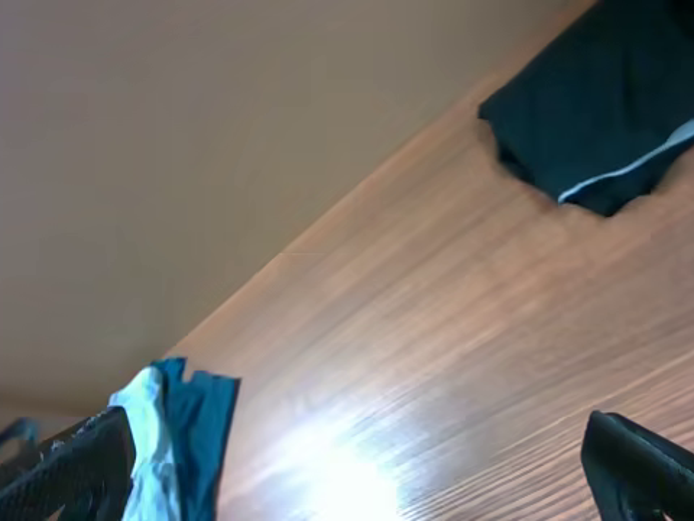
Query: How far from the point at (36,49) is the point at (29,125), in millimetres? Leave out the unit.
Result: 105
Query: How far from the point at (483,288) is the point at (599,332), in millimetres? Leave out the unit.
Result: 150
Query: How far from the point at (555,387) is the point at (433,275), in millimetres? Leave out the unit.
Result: 225
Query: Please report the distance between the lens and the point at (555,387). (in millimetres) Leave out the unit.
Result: 490
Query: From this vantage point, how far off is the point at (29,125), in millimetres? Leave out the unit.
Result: 614
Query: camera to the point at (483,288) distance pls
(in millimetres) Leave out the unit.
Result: 594
